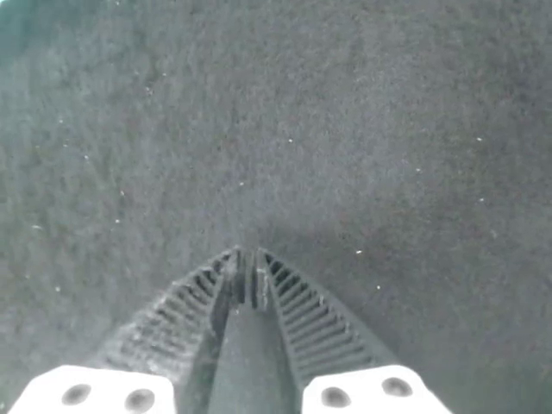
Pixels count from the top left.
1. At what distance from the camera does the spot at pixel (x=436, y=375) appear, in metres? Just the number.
0.132
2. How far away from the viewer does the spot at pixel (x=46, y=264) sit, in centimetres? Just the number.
13.6
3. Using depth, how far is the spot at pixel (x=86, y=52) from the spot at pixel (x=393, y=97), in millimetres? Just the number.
111
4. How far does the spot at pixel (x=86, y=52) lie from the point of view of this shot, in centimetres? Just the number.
14.1
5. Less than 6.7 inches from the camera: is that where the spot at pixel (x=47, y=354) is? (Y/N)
Y.
